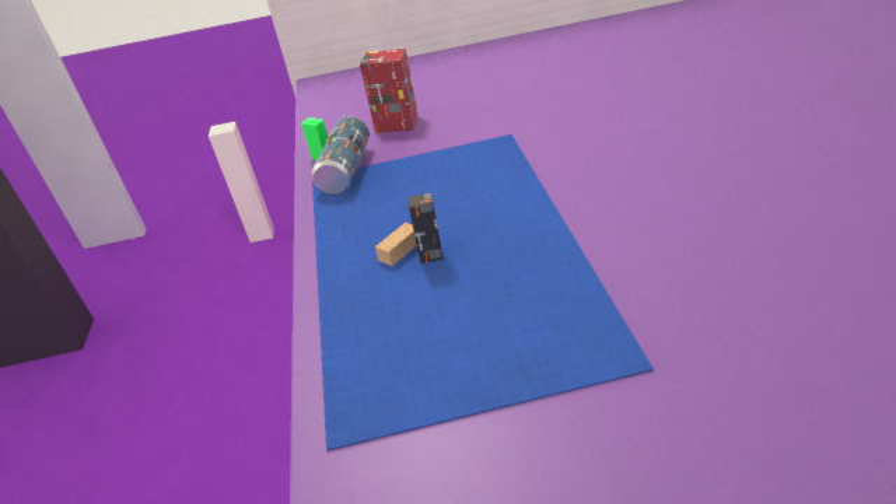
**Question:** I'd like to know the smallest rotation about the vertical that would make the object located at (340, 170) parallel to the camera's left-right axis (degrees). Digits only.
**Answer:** 84

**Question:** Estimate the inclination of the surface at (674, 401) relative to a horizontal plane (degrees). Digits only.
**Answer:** 0

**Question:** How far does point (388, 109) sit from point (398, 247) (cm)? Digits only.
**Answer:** 33

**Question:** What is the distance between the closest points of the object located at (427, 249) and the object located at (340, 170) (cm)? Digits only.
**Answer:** 17

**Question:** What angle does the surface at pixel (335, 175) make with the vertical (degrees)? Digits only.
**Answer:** 1

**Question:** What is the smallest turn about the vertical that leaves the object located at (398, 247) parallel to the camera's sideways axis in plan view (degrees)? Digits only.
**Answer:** 52

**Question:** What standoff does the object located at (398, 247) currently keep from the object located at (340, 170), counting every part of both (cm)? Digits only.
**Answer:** 14

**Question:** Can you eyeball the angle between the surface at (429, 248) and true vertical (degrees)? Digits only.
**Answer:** 0

